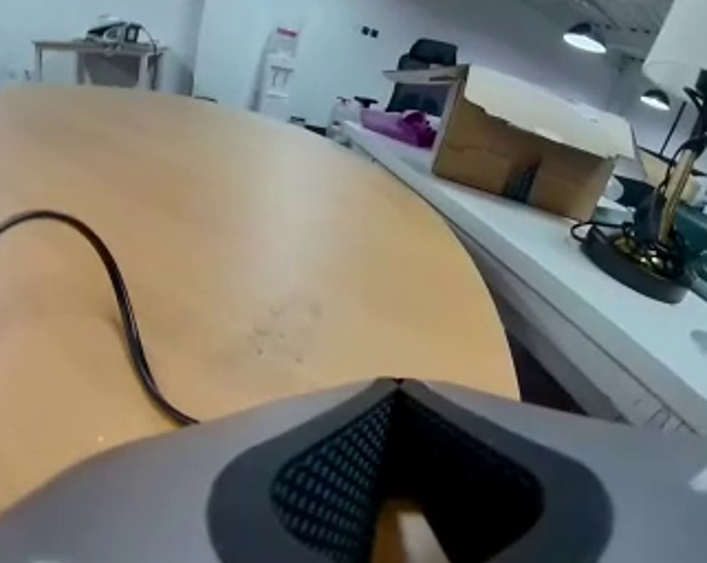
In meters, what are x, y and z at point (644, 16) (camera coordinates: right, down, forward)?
(3.969, -3.486, 2.580)

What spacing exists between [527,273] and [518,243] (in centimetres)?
3.5

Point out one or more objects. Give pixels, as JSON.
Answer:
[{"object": "cord", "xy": [120, 293]}]

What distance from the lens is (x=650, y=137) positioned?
4.025 m

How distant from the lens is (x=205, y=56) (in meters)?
2.801

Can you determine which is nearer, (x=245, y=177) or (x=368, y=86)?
(x=245, y=177)

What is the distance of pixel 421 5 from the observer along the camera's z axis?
313.3 centimetres

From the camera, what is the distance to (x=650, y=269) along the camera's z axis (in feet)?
0.825

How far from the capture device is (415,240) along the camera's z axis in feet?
0.953

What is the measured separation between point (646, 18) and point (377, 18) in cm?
388.0

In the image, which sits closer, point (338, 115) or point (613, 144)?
point (613, 144)

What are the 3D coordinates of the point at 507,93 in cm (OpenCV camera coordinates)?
(19.0, -23.0, 33.9)

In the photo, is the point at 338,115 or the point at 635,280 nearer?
the point at 635,280

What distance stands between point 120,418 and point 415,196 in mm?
365

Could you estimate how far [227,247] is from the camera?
0.221m

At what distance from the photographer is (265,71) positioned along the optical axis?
3076 millimetres

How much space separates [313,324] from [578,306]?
0.207 metres

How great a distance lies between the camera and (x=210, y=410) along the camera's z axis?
0.128 m
